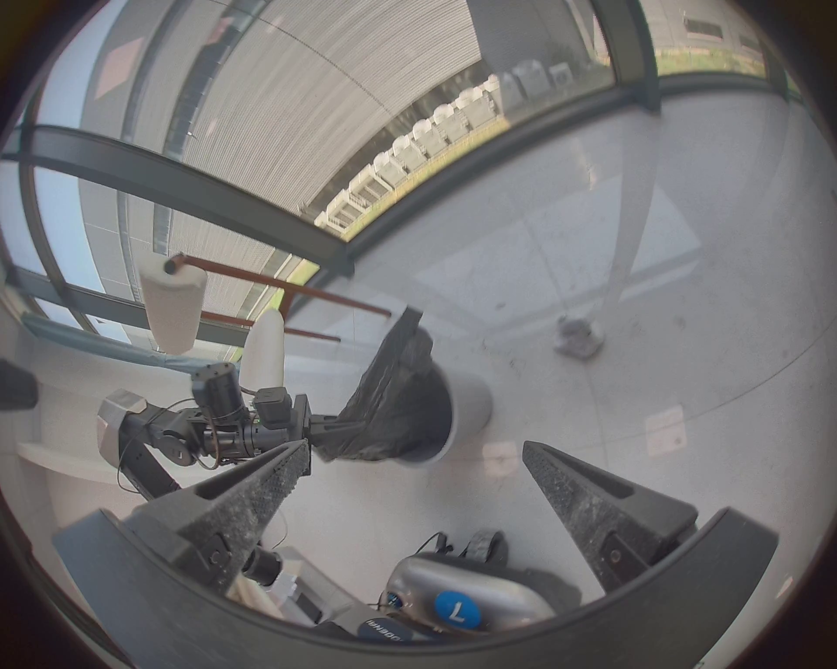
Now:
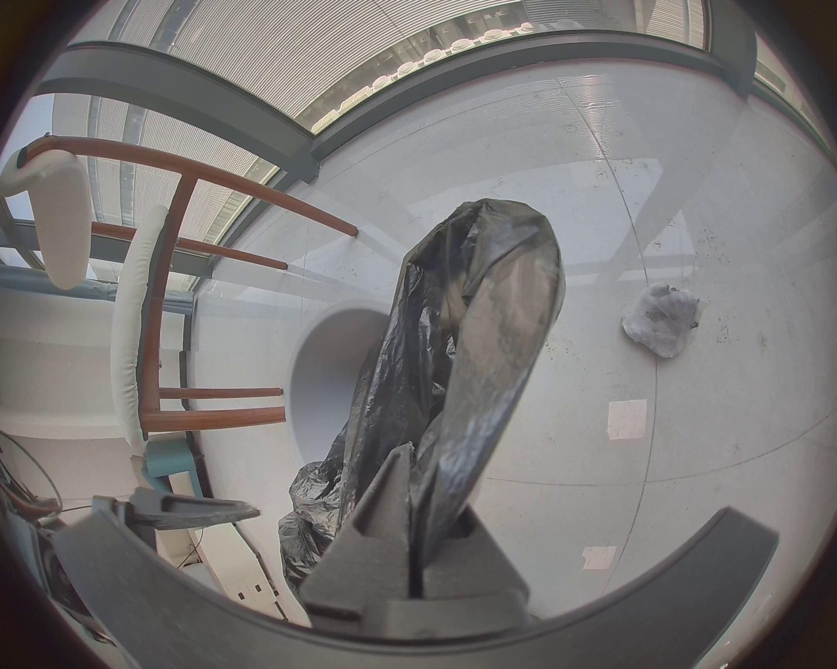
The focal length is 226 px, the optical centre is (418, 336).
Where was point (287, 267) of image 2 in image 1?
[340, 340]
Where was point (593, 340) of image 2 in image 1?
[538, 357]
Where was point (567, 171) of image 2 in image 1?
[511, 255]
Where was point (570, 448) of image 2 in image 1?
[540, 426]
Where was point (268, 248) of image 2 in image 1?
[324, 328]
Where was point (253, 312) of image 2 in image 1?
[312, 375]
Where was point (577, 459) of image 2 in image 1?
[547, 433]
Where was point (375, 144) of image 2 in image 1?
[392, 249]
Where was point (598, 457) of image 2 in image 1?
[561, 429]
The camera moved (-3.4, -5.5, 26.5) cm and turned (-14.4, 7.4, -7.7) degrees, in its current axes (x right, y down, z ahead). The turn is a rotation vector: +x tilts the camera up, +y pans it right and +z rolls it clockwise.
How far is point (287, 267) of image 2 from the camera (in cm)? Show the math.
Same point in image 1: (340, 340)
Lens distortion: too large to triangulate
Depth ≈ 69.9 cm
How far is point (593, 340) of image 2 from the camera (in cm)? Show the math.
Same point in image 1: (538, 357)
Lens distortion: too large to triangulate
Depth ≈ 28.7 cm
